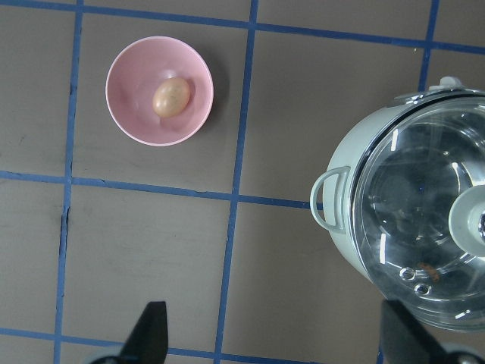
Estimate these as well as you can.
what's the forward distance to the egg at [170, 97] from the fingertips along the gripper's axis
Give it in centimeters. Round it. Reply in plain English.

Along where the gripper points, the separation between its tips and the egg at [170, 97] is 31 centimeters.

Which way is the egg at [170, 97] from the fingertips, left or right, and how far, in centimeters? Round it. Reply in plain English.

For the fingers to line up with the egg at [170, 97], the hand should shift 11 centimeters to the left.

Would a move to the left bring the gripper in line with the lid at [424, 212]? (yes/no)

No

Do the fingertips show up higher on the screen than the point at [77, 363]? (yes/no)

Yes.

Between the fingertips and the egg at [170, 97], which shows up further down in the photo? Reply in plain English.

The fingertips are further down in the photo.

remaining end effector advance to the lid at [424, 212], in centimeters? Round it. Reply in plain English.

The lid at [424, 212] lies ahead of the gripper tips, along the gripper axis, by 28 centimeters.

